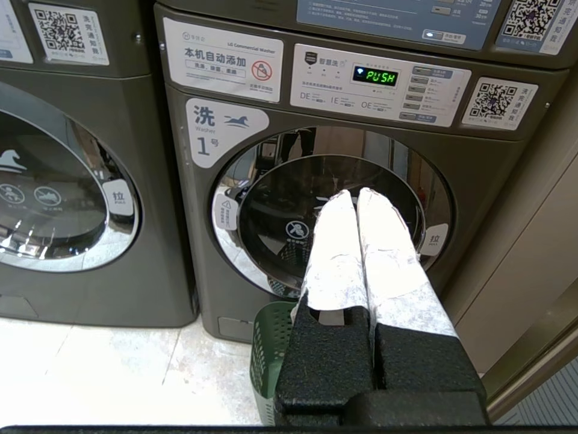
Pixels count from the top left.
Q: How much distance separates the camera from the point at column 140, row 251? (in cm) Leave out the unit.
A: 102.1
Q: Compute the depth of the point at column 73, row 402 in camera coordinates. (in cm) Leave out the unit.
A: 112.4
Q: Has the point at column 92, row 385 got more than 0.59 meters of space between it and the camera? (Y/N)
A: Y
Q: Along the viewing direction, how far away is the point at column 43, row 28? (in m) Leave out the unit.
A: 0.645
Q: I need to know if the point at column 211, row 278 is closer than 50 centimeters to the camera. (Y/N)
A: N
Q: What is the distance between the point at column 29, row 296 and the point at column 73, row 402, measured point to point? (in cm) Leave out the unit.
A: 32.3
